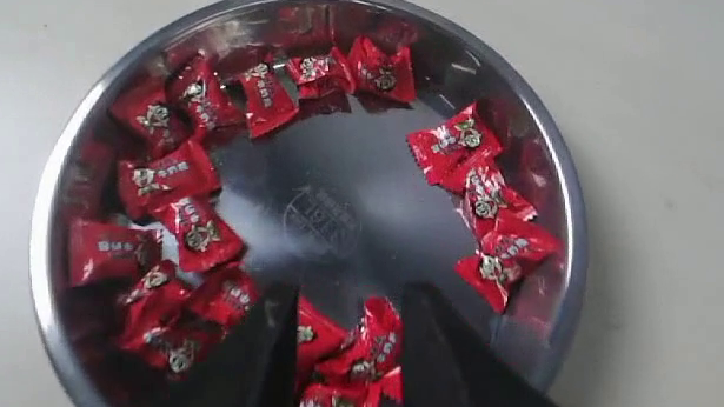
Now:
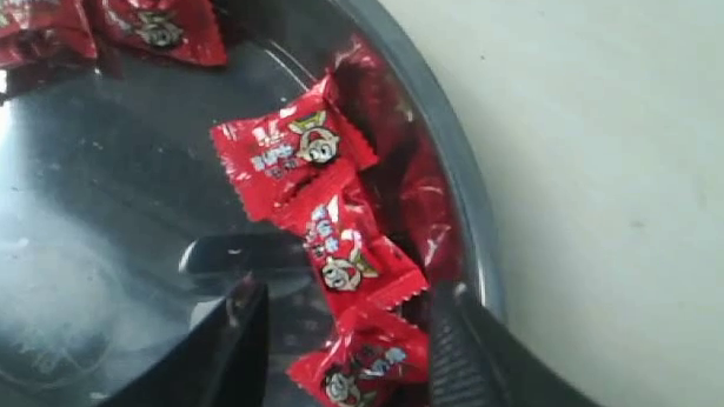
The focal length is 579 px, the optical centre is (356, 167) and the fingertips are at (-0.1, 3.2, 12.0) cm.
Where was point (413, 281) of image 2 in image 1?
[528, 211]
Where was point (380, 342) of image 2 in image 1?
[512, 237]
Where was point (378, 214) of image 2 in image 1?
[505, 179]
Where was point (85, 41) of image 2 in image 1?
[348, 85]
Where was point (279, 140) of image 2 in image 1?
[448, 134]
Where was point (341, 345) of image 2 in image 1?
[486, 246]
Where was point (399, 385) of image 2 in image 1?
[524, 265]
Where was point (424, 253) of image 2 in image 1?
[534, 196]
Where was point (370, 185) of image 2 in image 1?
[499, 164]
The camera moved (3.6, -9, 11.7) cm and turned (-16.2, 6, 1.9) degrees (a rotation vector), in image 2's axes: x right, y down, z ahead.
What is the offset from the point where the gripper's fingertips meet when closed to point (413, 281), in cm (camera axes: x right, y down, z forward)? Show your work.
Match in image 1: (528, 211)
Lens distortion: small
With the camera's turn undone = (528, 211) rotated by (16.2, -6, -1.9) degrees = (465, 42)
Disparity in y = 42 - 281 = -239 px
Pixels from centre = 42 - 167 = -125 px
Depth = (focal length * move down - pixels from centre * move ahead) / disparity = (579 * (-9) - (-125) * 11.7) / (-239) = (-5211 - (-1462.5)) / (-239) = -3748.5 / (-239) = 15.7 cm
Right of the camera = (x - centre x) * depth / focal length = (413 - 356) * 15.7 / 579 = 1.5 cm
Down from the camera = (y - centre y) * depth / focal length = (281 - 167) * 15.7 / 579 = 3.1 cm
From the fingertips = (right, down, depth) - fingertips = (1.5, 3.1, 15.7) - (-0.1, 3.2, 12.0) = (1.6, -0.1, 3.7) cm
Between the fingers? no
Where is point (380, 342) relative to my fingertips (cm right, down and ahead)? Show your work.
Match in image 1: (512, 237)
Lens distortion: small
With the camera's turn undone = (512, 237) rotated by (16.2, -6, -1.9) degrees = (449, 68)
Disparity in y = 68 - 342 = -274 px
Pixels from centre = 68 - 167 = -99 px
Depth = (focal length * move down - pixels from centre * move ahead) / disparity = (579 * (-9) - (-99) * 11.7) / (-274) = (-5211 - (-1158.3)) / (-274) = -4052.7 / (-274) = 14.8 cm
Right of the camera = (x - centre x) * depth / focal length = (380 - 356) * 14.8 / 579 = 0.6 cm
Down from the camera = (y - centre y) * depth / focal length = (342 - 167) * 14.8 / 579 = 4.5 cm
From the fingertips = (right, down, depth) - fingertips = (0.6, 4.5, 14.8) - (-0.1, 3.2, 12.0) = (0.7, 1.3, 2.8) cm
Between the fingers? no
